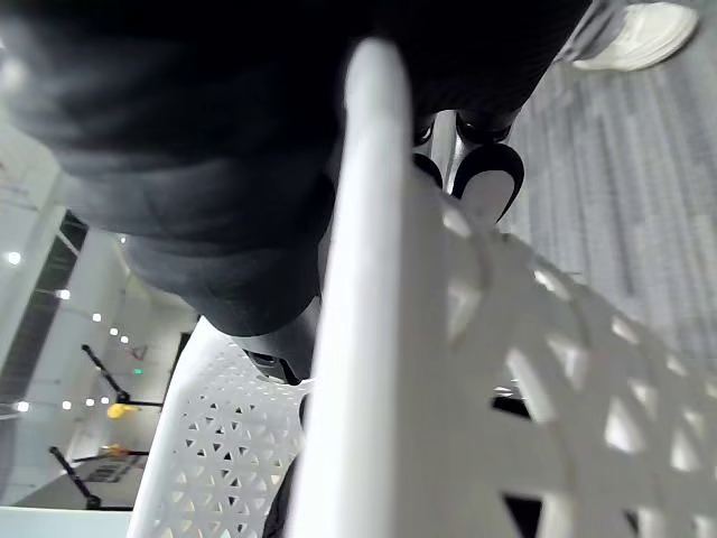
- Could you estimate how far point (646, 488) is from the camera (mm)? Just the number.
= 65
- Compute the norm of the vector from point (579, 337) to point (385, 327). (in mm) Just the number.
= 47
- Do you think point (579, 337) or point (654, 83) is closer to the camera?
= point (579, 337)
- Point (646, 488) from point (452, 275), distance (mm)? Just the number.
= 61
